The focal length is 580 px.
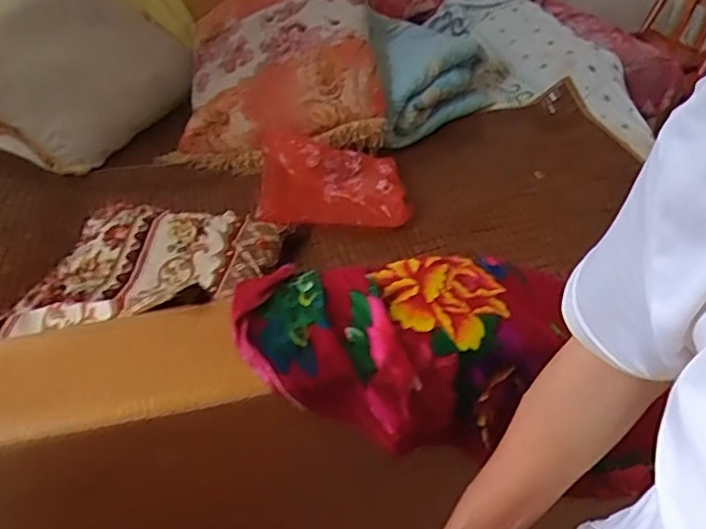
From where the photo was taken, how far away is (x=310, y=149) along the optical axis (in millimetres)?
1334

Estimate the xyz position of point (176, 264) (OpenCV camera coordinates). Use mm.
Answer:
(-329, -1, 1082)

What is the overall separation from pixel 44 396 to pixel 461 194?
977mm

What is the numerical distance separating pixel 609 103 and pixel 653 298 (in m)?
1.546

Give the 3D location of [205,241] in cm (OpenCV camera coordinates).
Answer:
(-28.0, -4.4, 110.4)

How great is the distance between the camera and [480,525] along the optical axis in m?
0.453

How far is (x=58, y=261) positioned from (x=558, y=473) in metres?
1.000

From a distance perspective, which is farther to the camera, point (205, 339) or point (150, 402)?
point (205, 339)

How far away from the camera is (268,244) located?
1.129 m

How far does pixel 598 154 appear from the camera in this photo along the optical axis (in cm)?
141.5

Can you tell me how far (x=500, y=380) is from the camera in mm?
668

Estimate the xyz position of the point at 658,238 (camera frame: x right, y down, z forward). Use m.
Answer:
(0.137, -0.011, 0.260)

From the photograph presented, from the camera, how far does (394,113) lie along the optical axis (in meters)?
1.455

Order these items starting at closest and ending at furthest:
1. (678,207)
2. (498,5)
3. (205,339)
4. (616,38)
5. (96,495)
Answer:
(678,207), (205,339), (96,495), (616,38), (498,5)

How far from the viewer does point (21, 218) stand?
116.0 centimetres

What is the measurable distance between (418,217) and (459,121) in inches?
17.81

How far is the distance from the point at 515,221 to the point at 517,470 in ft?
2.886

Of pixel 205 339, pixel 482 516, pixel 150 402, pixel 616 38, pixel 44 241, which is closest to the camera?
pixel 482 516

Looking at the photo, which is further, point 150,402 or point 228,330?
point 228,330

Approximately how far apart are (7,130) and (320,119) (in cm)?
75.3

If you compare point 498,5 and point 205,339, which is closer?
point 205,339

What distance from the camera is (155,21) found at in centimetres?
153.0

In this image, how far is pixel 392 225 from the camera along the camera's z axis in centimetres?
125.4
